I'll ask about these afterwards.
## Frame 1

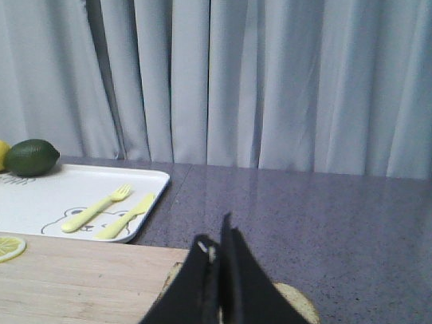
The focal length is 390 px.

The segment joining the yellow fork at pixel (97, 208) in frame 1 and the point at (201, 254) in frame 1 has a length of 49.9 centimeters.
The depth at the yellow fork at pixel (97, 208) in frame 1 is 56.6 centimeters.
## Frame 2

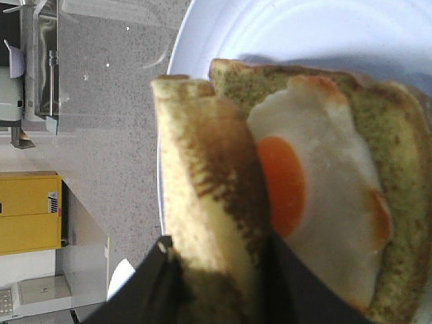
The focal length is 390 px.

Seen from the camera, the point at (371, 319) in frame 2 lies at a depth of 12.8 centimeters.
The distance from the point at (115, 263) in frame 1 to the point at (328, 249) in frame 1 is 26.5 centimeters.
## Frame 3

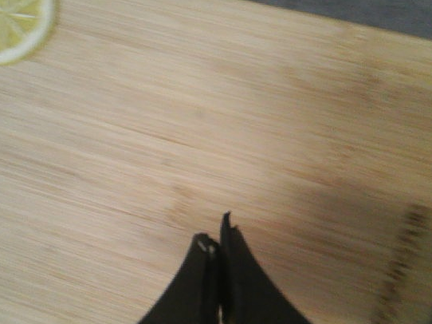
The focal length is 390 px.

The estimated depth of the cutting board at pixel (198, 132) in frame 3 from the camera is 21.3 centimeters.
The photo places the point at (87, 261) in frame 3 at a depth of 21.6 centimeters.
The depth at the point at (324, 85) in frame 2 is 13.1 centimeters.
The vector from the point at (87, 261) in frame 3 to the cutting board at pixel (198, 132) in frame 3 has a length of 9.3 centimeters.
